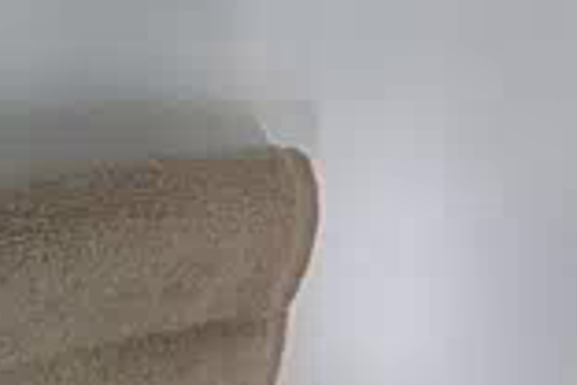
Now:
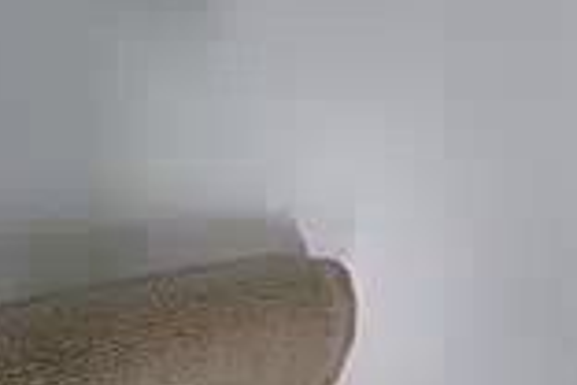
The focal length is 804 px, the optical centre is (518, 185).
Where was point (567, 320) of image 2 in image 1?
[563, 232]
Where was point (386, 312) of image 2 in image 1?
[362, 205]
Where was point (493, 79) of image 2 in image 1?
out of view
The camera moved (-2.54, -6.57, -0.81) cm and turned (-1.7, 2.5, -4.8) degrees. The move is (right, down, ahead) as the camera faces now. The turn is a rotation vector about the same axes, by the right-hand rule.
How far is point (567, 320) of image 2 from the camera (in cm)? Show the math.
In image 1: (563, 232)
Lens distortion: small
Corrected for the turn = (563, 232) rotated by (1.7, -2.5, 4.8) degrees = (525, 210)
Disparity in y = 210 - 320 = -110 px
Pixels from centre = 210 - 185 = 25 px
Depth = (focal length * move down - pixels from centre * move ahead) / disparity = (804 * (-6.57) - 25 * (-0.81)) / (-110) = (-5282.28 - (-20.25)) / (-110) = -5262.03 / (-110) = 47.8 cm
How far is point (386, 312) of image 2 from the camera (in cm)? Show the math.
In image 1: (362, 205)
Lens distortion: small
Corrected for the turn = (362, 205) rotated by (1.7, -2.5, 4.8) degrees = (325, 167)
Disparity in y = 167 - 312 = -145 px
Pixels from centre = 167 - 185 = -18 px
Depth = (focal length * move down - pixels from centre * move ahead) / disparity = (804 * (-6.57) - (-18) * (-0.81)) / (-145) = (-5282.28 - 14.58) / (-145) = -5296.86 / (-145) = 36.5 cm
